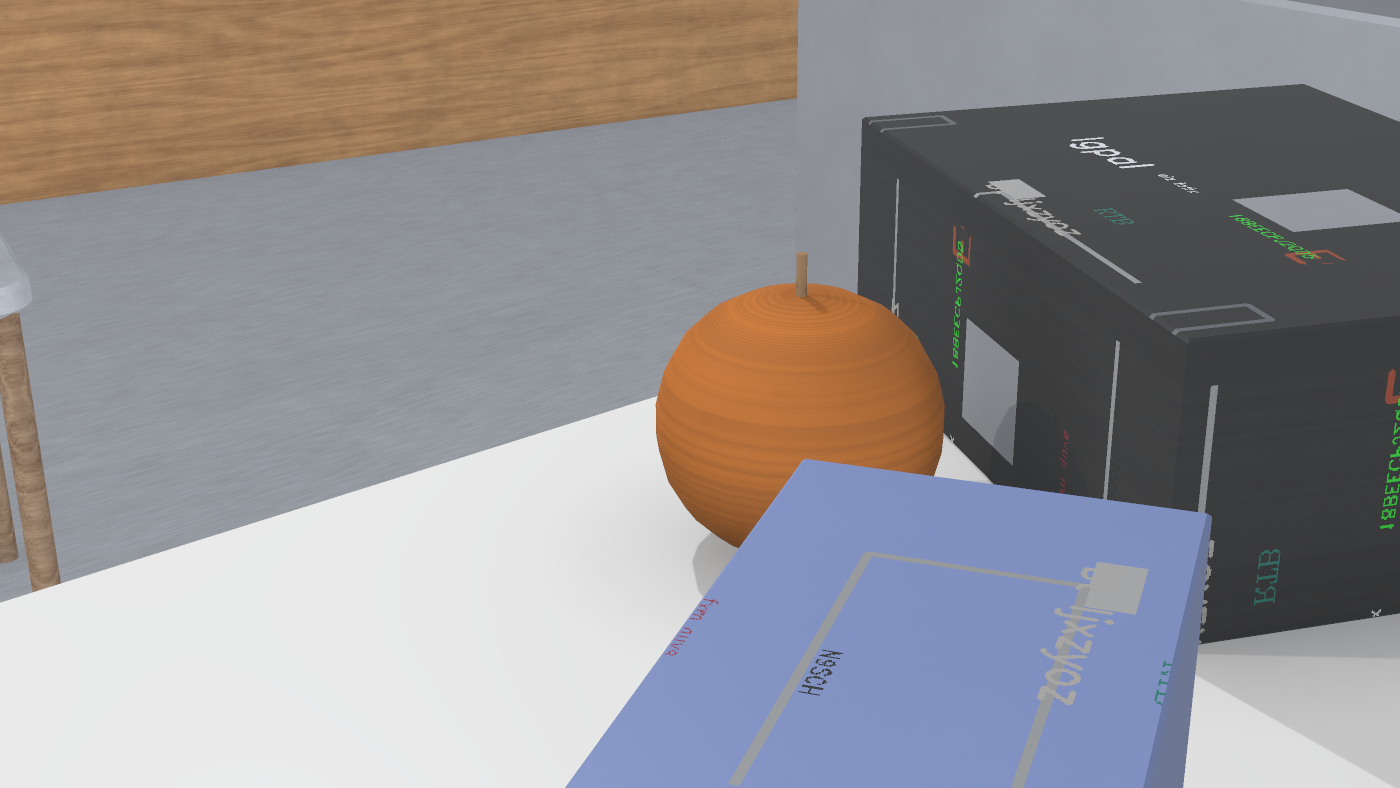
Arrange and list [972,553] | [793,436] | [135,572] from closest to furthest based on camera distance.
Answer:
[972,553]
[793,436]
[135,572]

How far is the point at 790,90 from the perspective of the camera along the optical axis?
4.35 meters

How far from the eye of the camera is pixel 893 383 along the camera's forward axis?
1.381 feet

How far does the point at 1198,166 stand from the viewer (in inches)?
19.69

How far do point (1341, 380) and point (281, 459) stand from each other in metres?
2.22

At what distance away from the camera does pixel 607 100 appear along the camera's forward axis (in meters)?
4.14

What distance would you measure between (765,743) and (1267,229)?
0.26m

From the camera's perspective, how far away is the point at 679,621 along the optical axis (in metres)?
0.42

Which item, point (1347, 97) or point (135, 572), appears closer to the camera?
point (135, 572)

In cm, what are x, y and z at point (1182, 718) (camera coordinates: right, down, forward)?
(7.4, 5.0, 28.8)

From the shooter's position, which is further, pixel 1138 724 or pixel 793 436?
pixel 793 436

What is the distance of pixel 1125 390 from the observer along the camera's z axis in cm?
40.9

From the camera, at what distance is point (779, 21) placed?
427.8cm

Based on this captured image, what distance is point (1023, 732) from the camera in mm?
242

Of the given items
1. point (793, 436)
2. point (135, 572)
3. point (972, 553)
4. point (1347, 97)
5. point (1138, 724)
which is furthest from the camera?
point (1347, 97)

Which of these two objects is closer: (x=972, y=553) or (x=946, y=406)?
(x=972, y=553)

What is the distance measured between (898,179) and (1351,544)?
17.4cm

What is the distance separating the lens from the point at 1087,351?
1.395 feet

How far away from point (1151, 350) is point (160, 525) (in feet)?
6.82

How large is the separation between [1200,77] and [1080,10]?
10.5 centimetres

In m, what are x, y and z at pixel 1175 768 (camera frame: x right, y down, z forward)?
(0.072, 0.057, 0.286)

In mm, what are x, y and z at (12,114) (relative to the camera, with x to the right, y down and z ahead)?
(-1305, -531, 3567)

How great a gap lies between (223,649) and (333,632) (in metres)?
0.02
